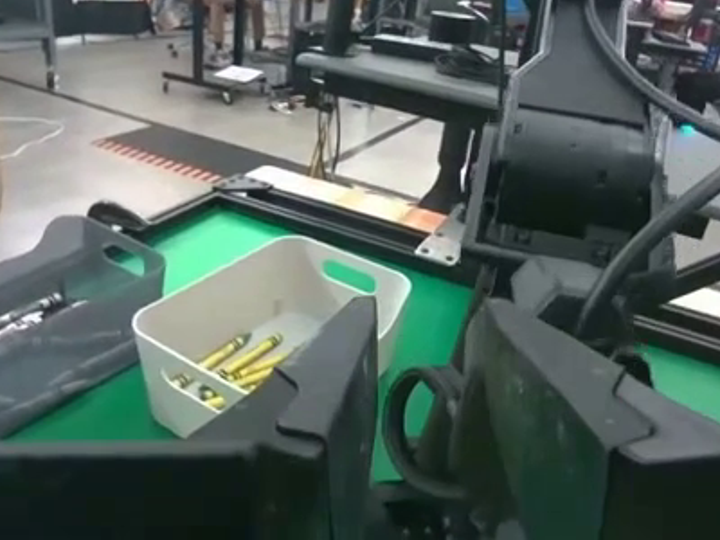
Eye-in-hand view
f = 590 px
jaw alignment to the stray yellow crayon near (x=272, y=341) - left 10.5cm, down 21.6cm
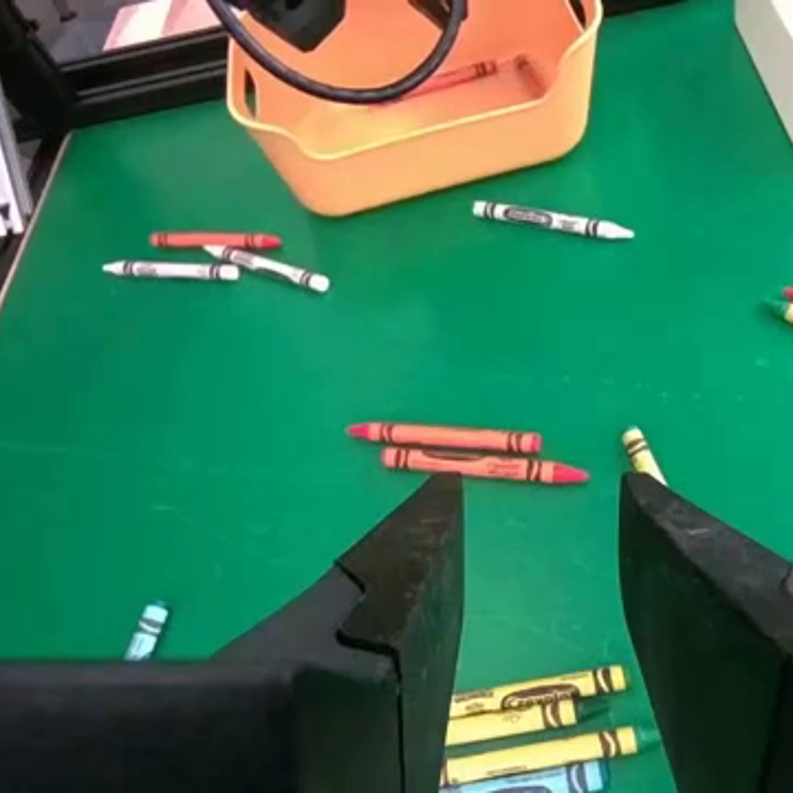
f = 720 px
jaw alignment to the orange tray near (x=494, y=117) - left 0.7cm, up 5.7cm
